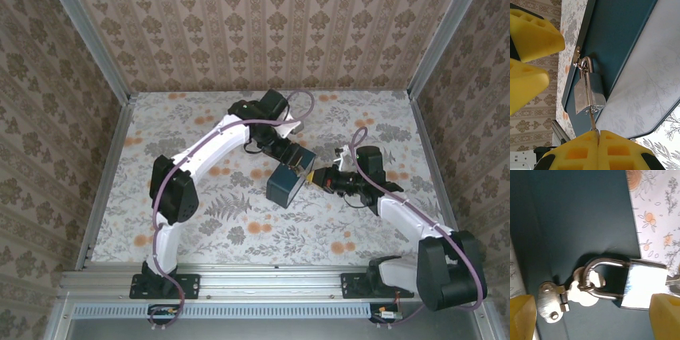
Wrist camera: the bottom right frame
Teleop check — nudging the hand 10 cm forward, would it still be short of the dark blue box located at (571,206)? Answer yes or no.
no
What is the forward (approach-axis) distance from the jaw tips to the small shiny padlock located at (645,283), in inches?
About 0.9 in.
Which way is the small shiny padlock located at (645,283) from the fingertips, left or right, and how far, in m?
Best guess: 0.031 m right.
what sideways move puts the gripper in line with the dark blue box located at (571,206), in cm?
1.2 cm left.
